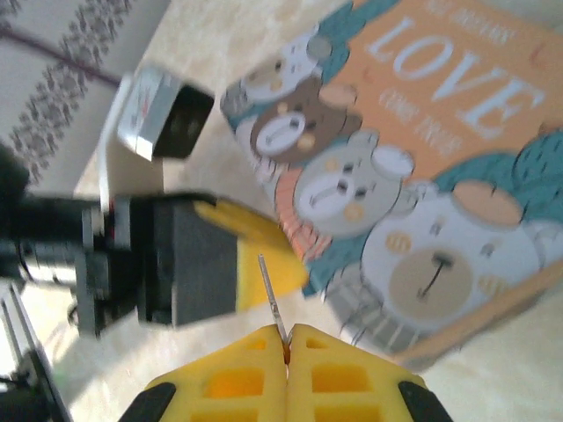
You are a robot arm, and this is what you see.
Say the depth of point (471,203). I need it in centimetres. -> Depth: 12 centimetres.
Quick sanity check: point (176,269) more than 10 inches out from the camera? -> No
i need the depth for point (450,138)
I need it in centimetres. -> Approximately 13 centimetres.
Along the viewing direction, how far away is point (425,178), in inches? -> Maybe 5 inches.
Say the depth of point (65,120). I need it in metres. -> Close to 0.62 metres.
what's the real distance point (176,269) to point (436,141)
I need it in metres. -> Straight line: 0.12 metres.
